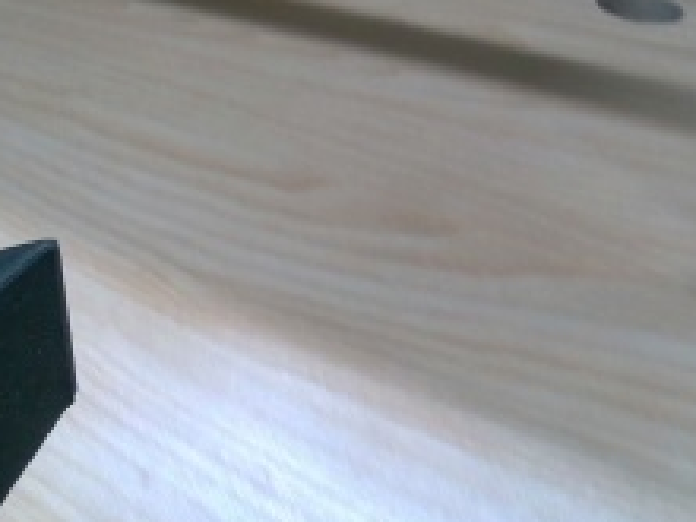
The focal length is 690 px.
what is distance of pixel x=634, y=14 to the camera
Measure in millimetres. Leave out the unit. 276
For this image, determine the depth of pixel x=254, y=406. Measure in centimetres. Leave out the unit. 12.2
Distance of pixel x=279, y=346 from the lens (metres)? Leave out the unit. 0.133
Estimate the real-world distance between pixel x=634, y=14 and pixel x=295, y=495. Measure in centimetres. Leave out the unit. 24.9
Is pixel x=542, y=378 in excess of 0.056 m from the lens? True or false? true
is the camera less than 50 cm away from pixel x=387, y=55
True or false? true
